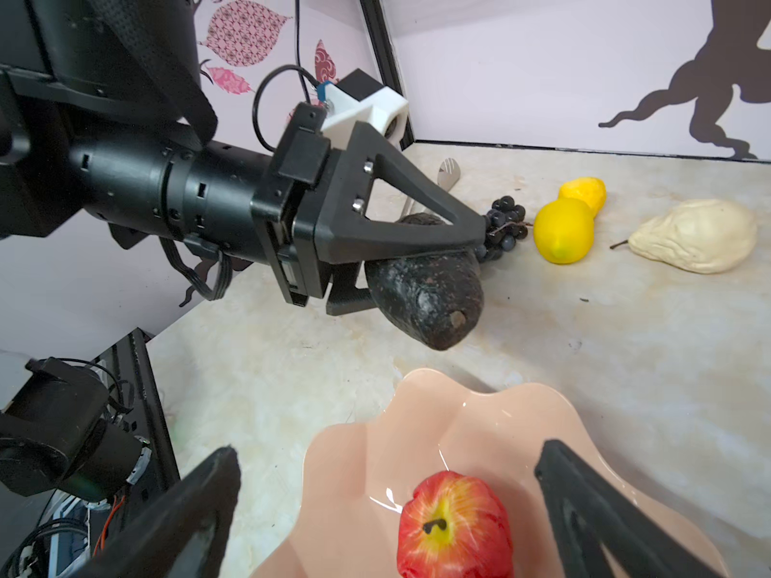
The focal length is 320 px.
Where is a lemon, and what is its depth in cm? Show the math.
Location: (563, 224)
Edge pixels: (563, 198), (563, 263)
Apparent span = 263 - 198 = 65 px
True span ≈ 7.1 cm
Depth = focal length × true span / apparent span = 320 × 7.1 / 65 = 35.0 cm
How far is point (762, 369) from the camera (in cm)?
25.0
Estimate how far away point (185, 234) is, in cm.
16.7
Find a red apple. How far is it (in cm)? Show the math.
Location: (454, 531)
Edge pixels: (399, 524), (509, 524)
Apparent span = 509 - 399 = 110 px
True span ≈ 6.6 cm
Depth = focal length × true span / apparent span = 320 × 6.6 / 110 = 19.2 cm
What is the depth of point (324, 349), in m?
0.416
